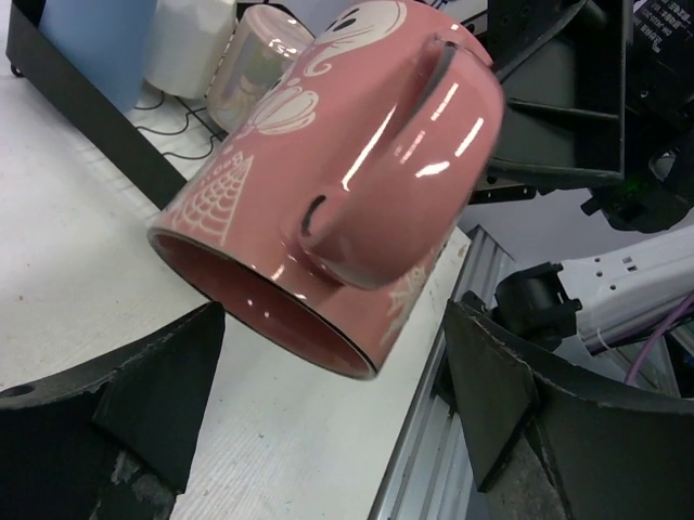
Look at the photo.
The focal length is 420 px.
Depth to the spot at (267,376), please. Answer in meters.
0.367
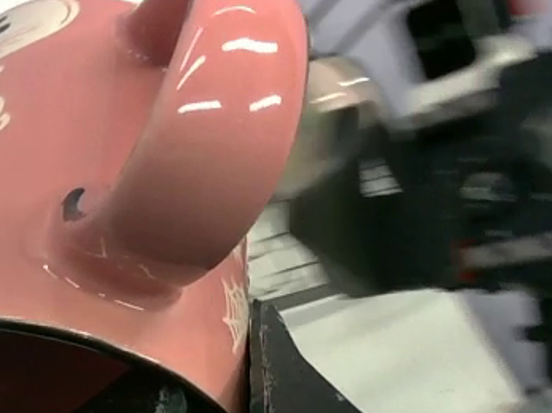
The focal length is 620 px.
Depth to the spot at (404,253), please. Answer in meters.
0.283
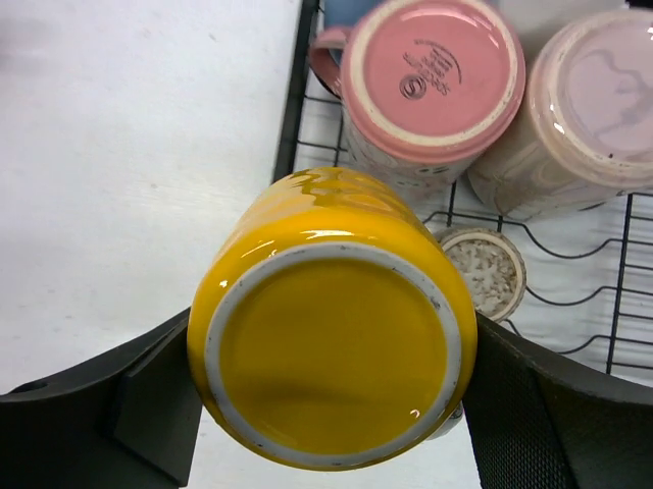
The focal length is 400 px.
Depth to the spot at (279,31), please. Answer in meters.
0.337
